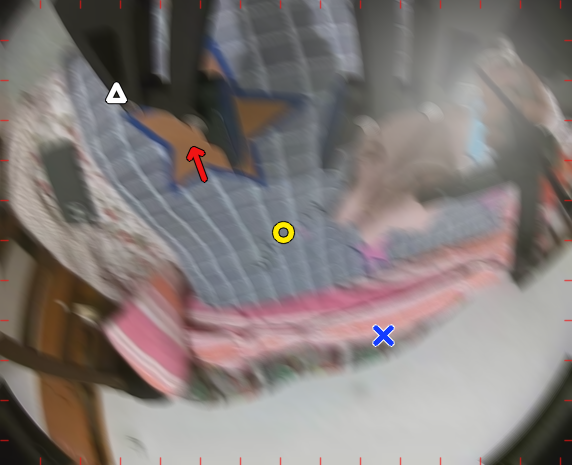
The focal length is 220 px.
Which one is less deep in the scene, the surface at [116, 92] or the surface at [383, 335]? surface at [116, 92]
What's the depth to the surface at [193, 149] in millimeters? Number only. 220
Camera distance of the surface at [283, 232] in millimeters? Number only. 396
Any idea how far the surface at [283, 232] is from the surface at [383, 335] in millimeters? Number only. 441
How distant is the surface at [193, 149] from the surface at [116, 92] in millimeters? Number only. 174
